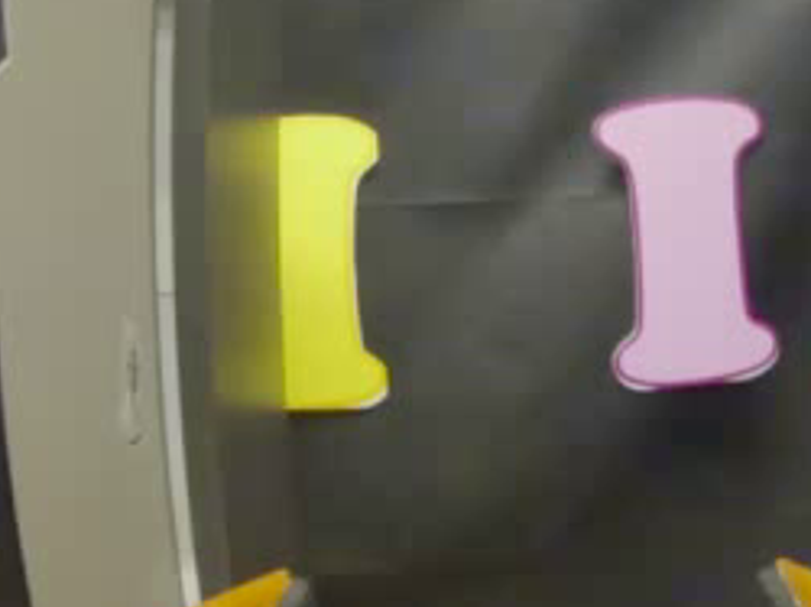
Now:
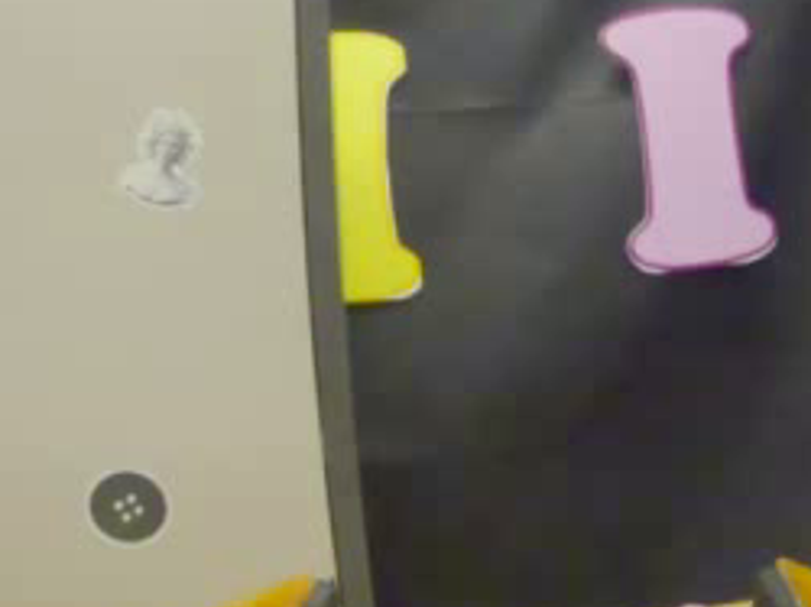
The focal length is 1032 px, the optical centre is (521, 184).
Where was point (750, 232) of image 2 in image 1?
[750, 347]
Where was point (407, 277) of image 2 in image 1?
[369, 385]
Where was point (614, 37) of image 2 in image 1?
[610, 130]
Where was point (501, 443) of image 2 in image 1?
[464, 559]
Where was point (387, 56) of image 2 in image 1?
[358, 143]
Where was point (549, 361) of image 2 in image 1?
[519, 479]
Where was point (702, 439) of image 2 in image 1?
[682, 562]
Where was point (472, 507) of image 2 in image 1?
out of view
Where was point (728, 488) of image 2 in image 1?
out of view
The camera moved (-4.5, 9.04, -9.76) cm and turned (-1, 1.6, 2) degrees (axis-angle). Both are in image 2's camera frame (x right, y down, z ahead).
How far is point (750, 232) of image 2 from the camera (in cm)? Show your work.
In image 1: (750, 347)
Lens distortion: too large to triangulate
Depth by eye ≈ 103.1 cm
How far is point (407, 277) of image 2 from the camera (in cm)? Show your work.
In image 1: (369, 385)
Lens distortion: too large to triangulate
Depth by eye ≈ 102.2 cm
